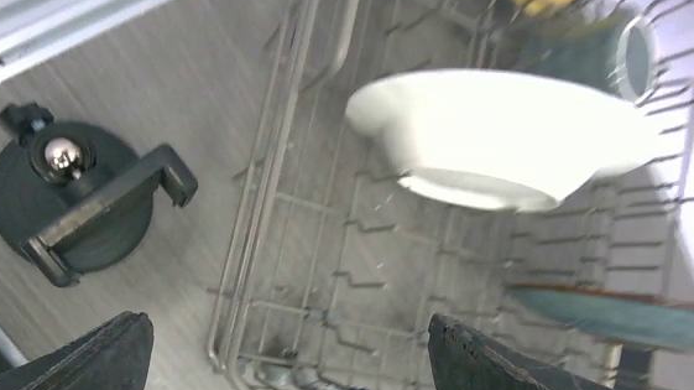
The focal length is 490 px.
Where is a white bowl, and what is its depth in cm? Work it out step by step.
Location: (478, 139)
Edges: (366, 135), (656, 147)
Span in the image = √((656 − 366)² + (147 − 135)²) = 290 px
Physical span ≈ 18.6 cm
Distance from the camera = focal length × physical span / span in the image = 490 × 18.6 / 290 = 31.4 cm
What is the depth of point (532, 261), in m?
0.543
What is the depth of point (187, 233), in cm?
40.0
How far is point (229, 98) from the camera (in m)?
0.414
